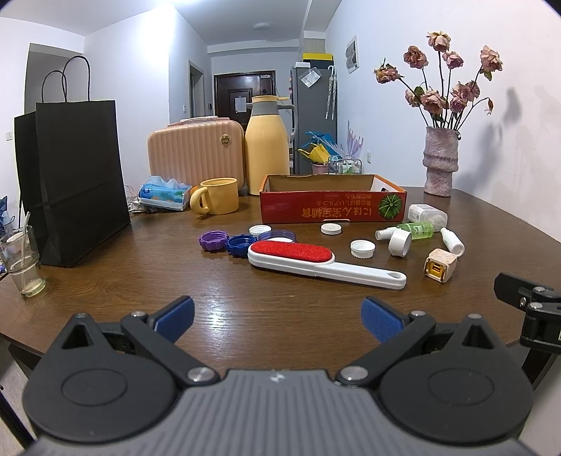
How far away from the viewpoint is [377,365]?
0.208 feet

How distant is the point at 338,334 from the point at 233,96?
5.170m

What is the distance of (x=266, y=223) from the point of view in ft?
1.888

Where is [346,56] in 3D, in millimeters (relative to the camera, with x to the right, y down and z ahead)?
(717, -1879, 2254)

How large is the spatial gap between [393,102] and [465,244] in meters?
1.464

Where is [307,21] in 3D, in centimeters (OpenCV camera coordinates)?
(39.6, -297.9, 276.4)

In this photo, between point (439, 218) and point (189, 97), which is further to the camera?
point (189, 97)

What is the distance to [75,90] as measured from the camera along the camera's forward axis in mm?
2325

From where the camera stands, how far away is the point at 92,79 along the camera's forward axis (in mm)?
2308

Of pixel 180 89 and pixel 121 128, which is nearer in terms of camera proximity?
pixel 121 128

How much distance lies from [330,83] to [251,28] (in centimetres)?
180.3

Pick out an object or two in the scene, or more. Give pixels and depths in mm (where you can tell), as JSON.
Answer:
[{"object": "yellow mug", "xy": [217, 200], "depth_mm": 638}, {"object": "beige cube", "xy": [439, 266], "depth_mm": 329}, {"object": "black paper bag", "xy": [73, 175], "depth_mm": 401}, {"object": "red cardboard box", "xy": [333, 207], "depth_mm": 555}, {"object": "green bottle", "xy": [417, 230], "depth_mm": 457}, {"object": "glass", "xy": [23, 260]}]

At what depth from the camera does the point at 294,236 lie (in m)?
0.478

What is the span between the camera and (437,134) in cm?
72.4

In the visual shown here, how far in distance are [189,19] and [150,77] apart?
1242 millimetres

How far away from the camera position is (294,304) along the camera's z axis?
12.30 inches

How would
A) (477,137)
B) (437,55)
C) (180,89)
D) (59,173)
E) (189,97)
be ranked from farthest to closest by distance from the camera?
(189,97), (180,89), (437,55), (477,137), (59,173)

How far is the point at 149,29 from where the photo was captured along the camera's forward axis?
2150 millimetres
